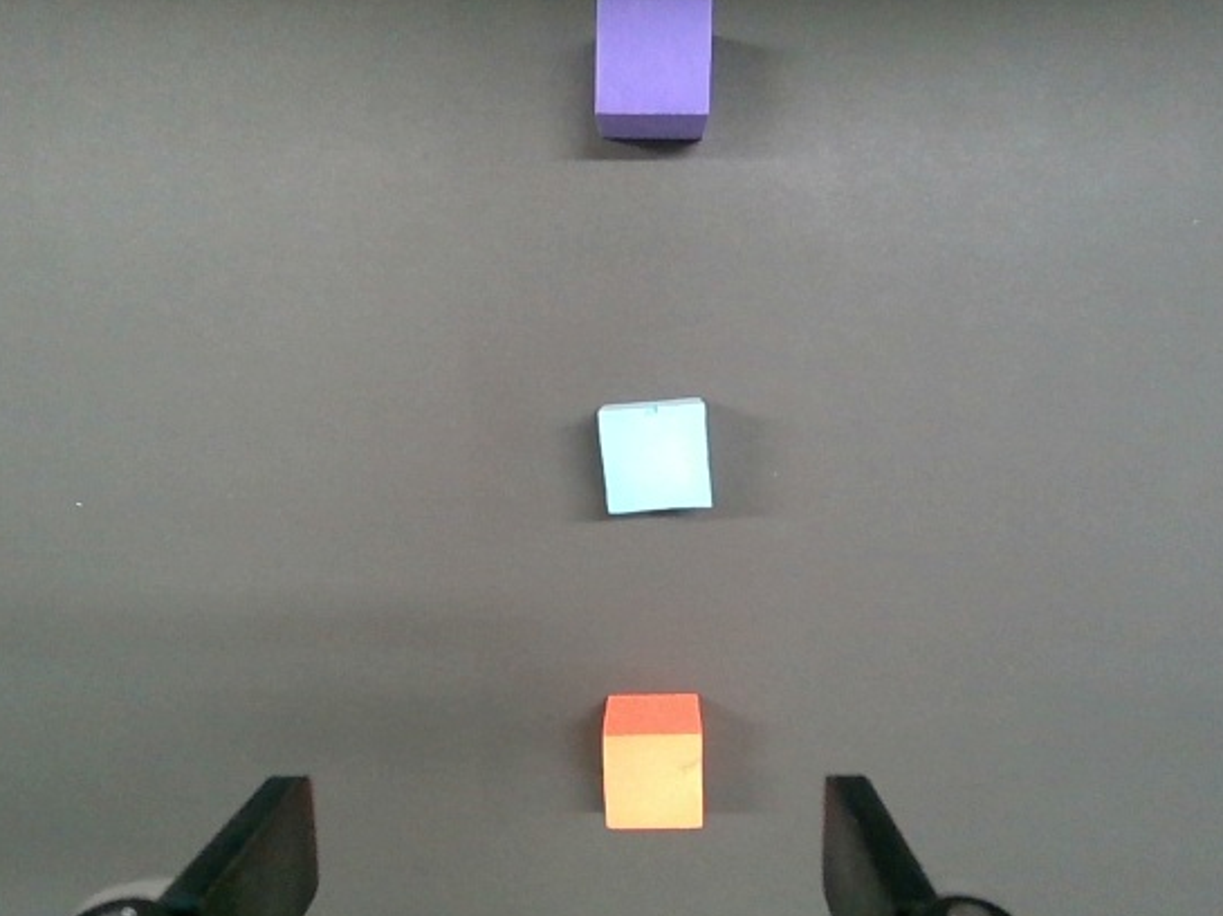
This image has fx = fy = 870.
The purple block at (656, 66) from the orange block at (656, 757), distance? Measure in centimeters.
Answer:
39.3 cm
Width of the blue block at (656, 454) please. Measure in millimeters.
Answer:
62 mm
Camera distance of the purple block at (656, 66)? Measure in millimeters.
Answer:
458 mm
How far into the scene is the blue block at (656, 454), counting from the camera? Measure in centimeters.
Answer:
49.1 cm
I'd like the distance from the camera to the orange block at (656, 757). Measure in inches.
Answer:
20.8 in
